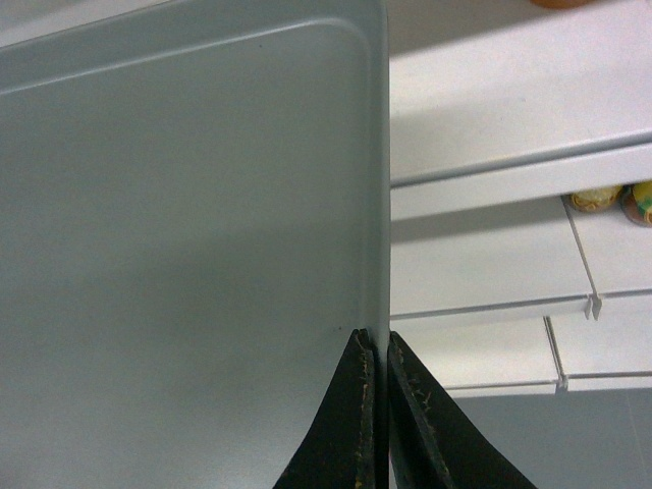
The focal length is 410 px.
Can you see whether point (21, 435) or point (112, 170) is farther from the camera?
Point (112, 170)
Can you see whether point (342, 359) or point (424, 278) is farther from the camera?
Point (424, 278)
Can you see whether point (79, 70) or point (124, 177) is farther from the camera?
Point (79, 70)
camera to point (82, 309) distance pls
13.6 centimetres
